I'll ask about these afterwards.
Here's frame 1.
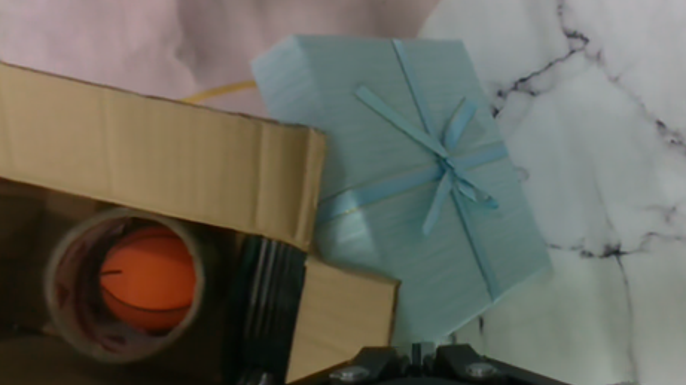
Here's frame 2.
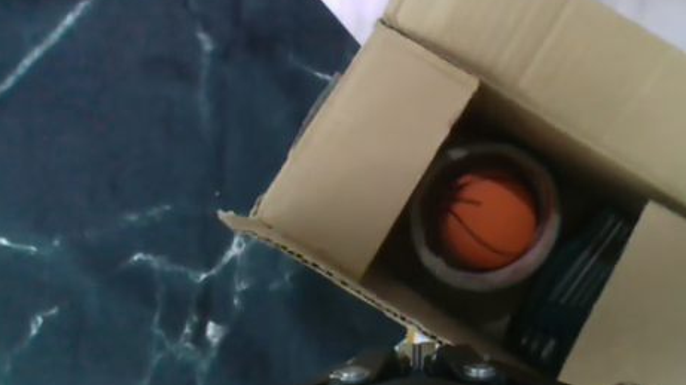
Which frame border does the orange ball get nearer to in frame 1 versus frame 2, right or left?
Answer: left
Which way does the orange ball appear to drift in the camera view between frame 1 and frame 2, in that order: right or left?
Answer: right
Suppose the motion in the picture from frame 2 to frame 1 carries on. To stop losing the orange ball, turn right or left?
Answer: left
